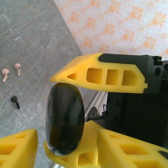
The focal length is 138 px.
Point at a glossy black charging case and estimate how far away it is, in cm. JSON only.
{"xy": [64, 119], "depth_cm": 7.8}
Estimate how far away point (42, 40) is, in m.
0.488
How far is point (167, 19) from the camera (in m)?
0.546
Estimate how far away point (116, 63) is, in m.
0.092
